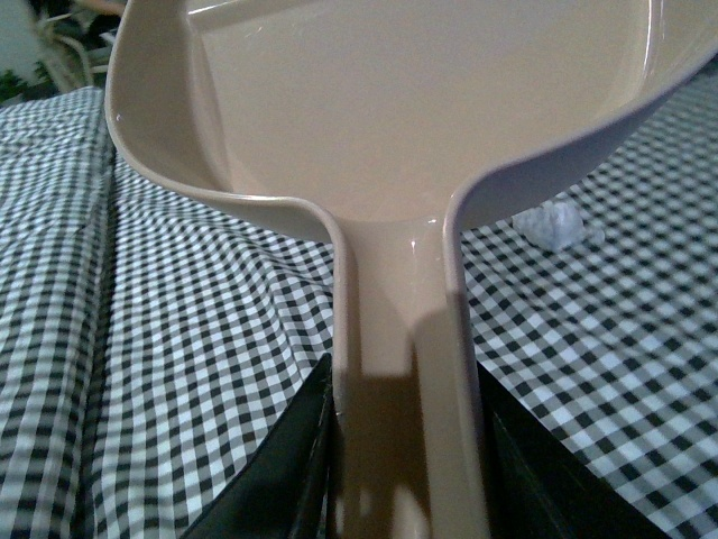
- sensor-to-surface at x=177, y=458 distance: 35.9 centimeters
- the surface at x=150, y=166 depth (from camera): 14.9 centimeters
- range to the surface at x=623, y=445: 30.9 centimeters
